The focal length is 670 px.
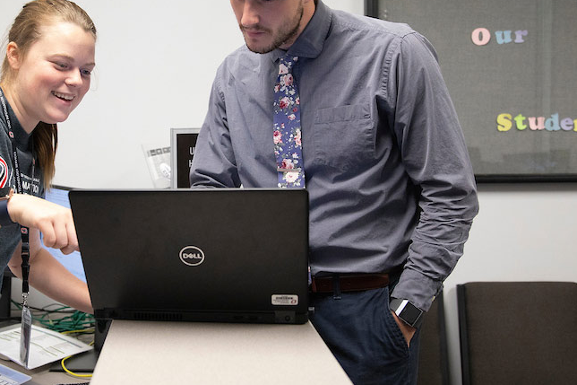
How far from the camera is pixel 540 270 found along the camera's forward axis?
2.79 m

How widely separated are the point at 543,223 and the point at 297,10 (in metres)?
1.81

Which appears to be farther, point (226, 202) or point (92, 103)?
point (92, 103)

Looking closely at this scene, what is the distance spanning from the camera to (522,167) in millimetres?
2710

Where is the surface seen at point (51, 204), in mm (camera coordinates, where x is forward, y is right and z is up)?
(982, -361, -18)

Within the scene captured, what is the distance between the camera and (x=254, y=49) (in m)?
1.34

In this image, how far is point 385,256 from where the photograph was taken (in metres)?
1.35

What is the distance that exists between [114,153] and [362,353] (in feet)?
5.09

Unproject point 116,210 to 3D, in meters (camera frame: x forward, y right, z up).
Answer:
(0.94, -0.25, -0.03)

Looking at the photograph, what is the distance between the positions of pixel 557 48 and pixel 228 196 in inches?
83.7

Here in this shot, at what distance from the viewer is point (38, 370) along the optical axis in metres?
1.80

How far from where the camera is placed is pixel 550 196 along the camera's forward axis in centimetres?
276

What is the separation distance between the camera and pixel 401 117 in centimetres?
136

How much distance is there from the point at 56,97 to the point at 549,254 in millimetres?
2135

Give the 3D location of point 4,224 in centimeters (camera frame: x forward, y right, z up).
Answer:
(101, -45, -5)

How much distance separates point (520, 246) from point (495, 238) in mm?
102

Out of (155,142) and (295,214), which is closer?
(295,214)

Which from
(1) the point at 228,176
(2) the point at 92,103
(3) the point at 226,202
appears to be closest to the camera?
(3) the point at 226,202

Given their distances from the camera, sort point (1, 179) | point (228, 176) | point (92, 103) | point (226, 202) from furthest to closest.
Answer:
1. point (92, 103)
2. point (228, 176)
3. point (1, 179)
4. point (226, 202)

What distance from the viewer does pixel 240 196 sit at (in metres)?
0.93

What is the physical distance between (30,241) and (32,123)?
0.29 m

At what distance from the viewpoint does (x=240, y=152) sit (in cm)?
146

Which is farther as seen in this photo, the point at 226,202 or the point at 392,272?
the point at 392,272
